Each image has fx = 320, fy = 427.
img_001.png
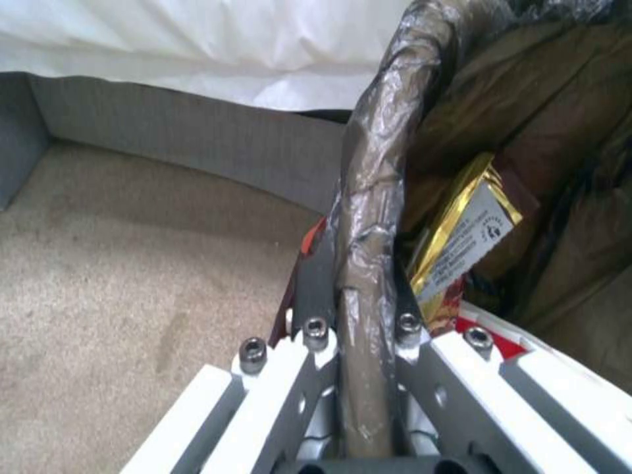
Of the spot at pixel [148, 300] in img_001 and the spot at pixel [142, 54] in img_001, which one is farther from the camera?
Looks like the spot at pixel [148, 300] in img_001.
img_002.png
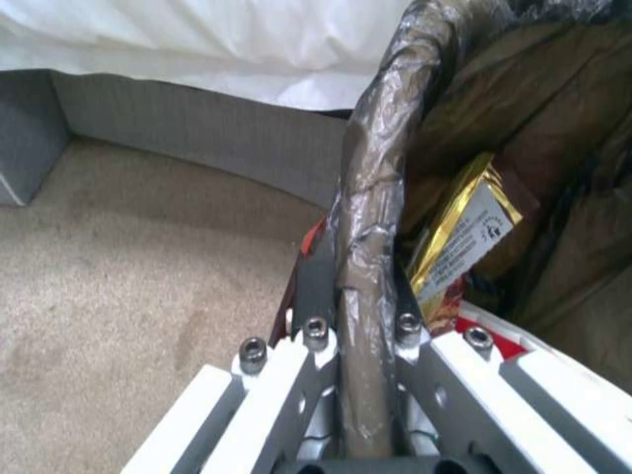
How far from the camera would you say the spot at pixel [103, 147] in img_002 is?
It's about 588 mm away.
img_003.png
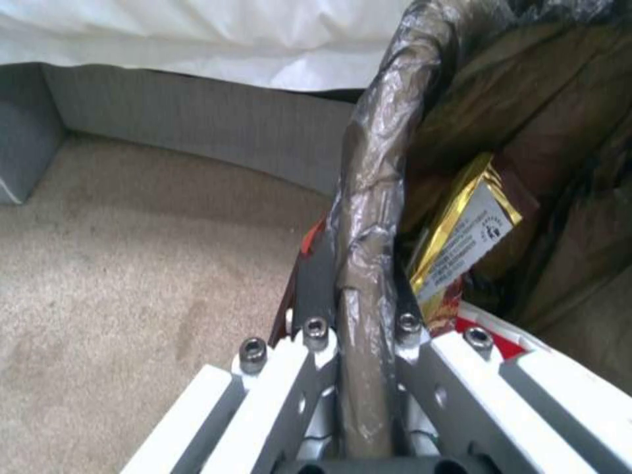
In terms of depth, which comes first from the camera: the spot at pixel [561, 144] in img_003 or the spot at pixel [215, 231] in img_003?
That would be the spot at pixel [561, 144] in img_003.
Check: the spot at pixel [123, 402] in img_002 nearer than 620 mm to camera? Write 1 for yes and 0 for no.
1
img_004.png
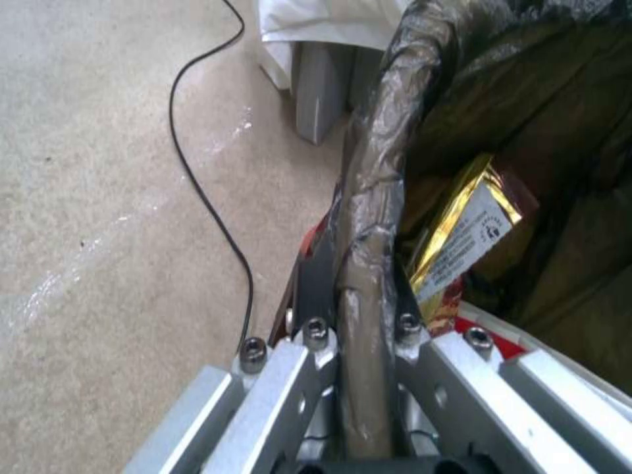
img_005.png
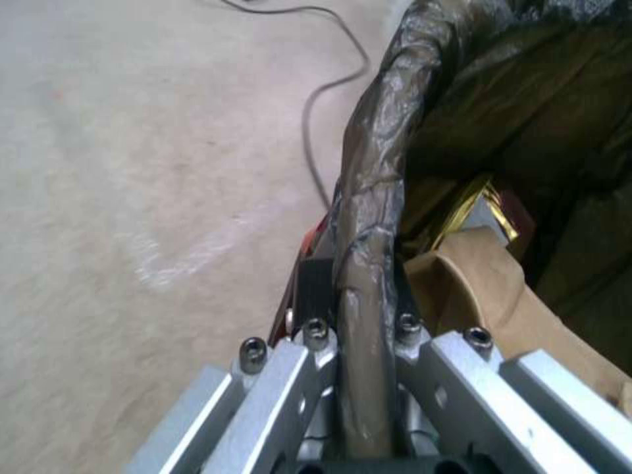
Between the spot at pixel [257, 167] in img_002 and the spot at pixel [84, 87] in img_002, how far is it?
Roughly 292 mm.
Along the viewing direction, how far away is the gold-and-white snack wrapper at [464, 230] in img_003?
209 mm, roughly.
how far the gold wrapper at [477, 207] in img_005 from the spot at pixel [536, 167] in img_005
They're about 41 mm apart.
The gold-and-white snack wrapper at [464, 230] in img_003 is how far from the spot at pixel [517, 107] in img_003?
~63 mm
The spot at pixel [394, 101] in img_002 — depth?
114 mm or so.
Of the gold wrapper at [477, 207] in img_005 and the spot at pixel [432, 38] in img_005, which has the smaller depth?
the spot at pixel [432, 38] in img_005
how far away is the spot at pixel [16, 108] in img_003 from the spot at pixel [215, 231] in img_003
312 mm
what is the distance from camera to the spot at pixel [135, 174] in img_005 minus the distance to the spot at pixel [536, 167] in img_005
382 mm.
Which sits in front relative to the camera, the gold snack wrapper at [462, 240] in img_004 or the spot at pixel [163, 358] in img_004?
Pretty sure it's the gold snack wrapper at [462, 240] in img_004.
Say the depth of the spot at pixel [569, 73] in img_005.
164 mm or so.
